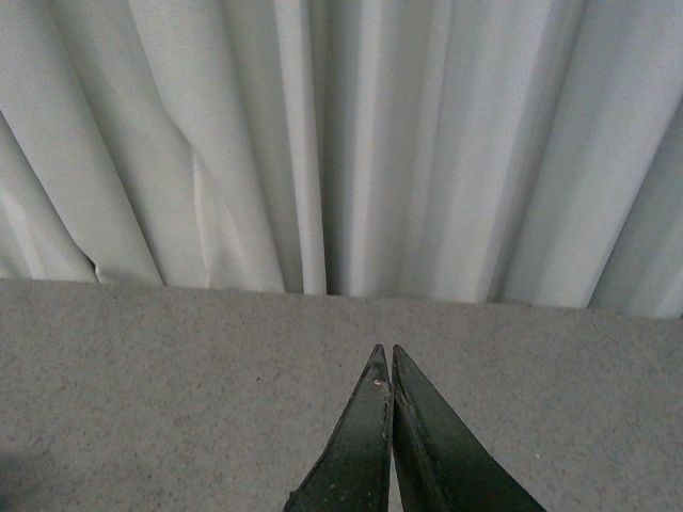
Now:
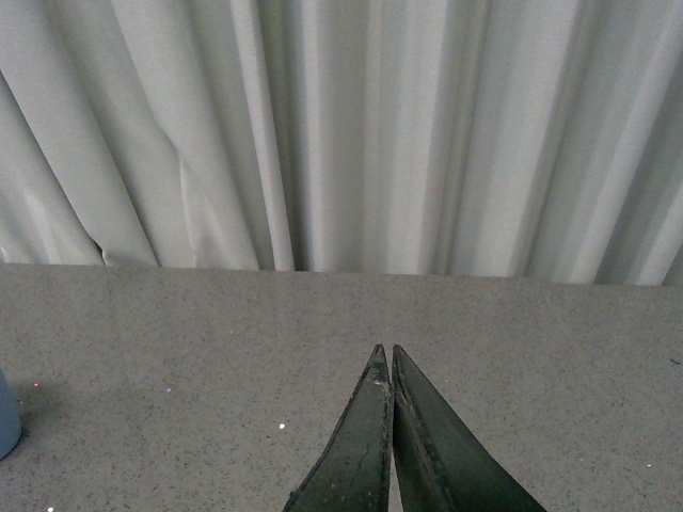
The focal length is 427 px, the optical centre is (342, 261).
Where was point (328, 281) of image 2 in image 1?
[370, 309]
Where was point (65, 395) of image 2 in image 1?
[45, 472]
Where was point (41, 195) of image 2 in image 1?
[19, 198]
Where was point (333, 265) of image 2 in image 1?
[373, 290]
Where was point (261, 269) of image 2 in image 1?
[288, 292]
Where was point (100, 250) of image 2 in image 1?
[93, 264]
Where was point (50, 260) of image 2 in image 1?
[32, 276]
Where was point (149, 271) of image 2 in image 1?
[153, 292]
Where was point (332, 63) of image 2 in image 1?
[398, 42]
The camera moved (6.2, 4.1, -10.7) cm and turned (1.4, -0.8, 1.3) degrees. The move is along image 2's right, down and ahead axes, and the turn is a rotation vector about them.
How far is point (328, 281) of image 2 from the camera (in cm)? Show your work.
In image 1: (370, 309)
Lens distortion: small
Without the rotation = (370, 309) rotated by (-1.4, 0.8, -1.3) degrees = (377, 319)
Disparity in x = 377 - 328 = 49 px
Pixels from centre = 377 - 342 = 35 px
Depth = (focal length · move right - pixels from centre · move ahead) / disparity = (427 · 6.2 - 35 · (-10.7)) / 49 = (2647.4 - (-374.5)) / 49 = 3021.9 / 49 = 61.7 cm
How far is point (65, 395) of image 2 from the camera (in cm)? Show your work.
In image 1: (45, 472)
Lens distortion: small
Without the rotation = (45, 472) rotated by (-1.4, 0.8, -1.3) degrees = (55, 490)
Disparity in y = 490 - 395 = 95 px
Pixels from centre = 490 - 261 = 229 px
Depth = (focal length · move down - pixels from centre · move ahead) / disparity = (427 · 4.1 - 229 · (-10.7)) / 95 = (1750.7 - (-2450.3)) / 95 = 4201 / 95 = 44.2 cm
